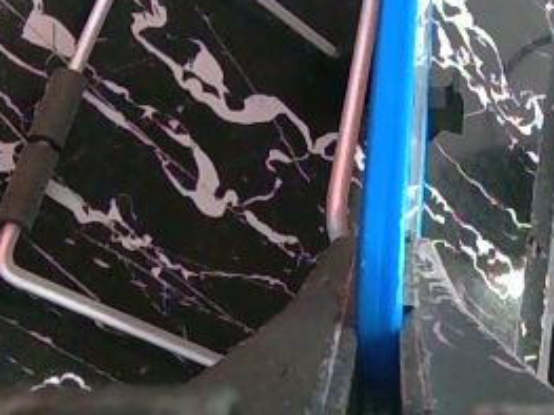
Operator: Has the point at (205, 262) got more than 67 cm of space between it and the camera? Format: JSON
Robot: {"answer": false}
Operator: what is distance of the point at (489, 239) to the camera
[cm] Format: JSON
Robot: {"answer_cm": 40.5}
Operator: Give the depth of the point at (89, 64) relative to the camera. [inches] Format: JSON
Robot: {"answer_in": 11.3}
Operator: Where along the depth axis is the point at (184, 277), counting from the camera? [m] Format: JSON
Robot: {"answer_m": 0.287}
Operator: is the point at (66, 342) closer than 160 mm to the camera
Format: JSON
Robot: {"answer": false}
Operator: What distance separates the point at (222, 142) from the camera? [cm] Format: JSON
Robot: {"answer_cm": 31.3}
